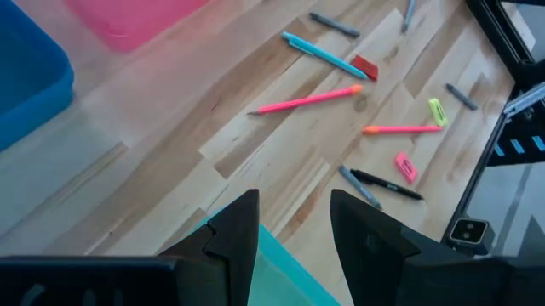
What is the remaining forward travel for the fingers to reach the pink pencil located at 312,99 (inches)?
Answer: 10.7in.
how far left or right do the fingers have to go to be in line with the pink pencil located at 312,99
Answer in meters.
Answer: Right by 0.040m.
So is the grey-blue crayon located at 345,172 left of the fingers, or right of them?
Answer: Right.
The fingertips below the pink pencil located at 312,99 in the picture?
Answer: Yes.
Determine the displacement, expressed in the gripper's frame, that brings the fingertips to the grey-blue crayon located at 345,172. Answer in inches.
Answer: Right by 3.3in, down by 3.7in, forward by 9.7in.
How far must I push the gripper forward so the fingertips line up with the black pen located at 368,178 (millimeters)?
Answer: 255mm.
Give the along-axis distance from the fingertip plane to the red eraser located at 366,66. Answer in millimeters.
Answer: 343mm.
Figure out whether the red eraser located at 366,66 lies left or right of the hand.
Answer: Right.
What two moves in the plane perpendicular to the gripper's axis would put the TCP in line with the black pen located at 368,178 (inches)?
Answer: Right by 4.7in, down by 4.2in.
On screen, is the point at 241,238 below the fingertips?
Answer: Yes.
